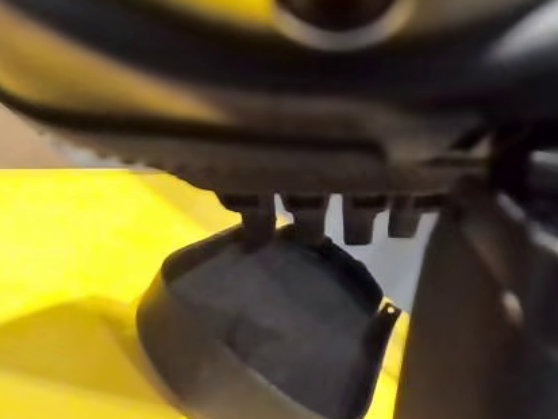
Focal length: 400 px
(1) Let me know the depth of the point at (424,338). (Unit: centimeters)
Solution: 5.9 cm
(2) Measure the straight-line distance from the point at (520,152) to the point at (73,61). (Unit: centimeters)
Solution: 5.3 cm
(3) How far is the point at (73,61) from me, looking through this camera, in centimeters?
Solution: 5.1 cm
(4) Estimate depth: the point at (227,168). (Unit: centimeters)
Solution: 6.5 cm
(5) The point at (112,127) from the point at (481,99), distance, in centimeters?
Solution: 4.6 cm
